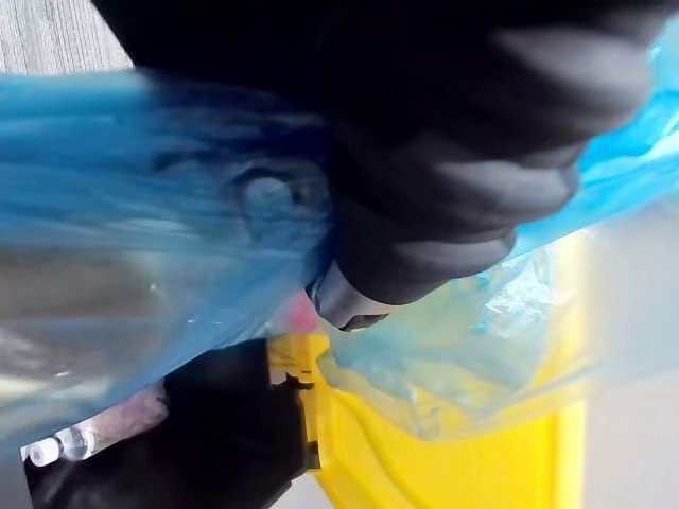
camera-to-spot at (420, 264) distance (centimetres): 8
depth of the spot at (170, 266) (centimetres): 10
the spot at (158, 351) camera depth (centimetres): 9
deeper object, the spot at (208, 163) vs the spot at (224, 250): spot at (224, 250)
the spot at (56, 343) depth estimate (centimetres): 9
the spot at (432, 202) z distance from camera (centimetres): 6
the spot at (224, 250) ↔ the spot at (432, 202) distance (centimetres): 7
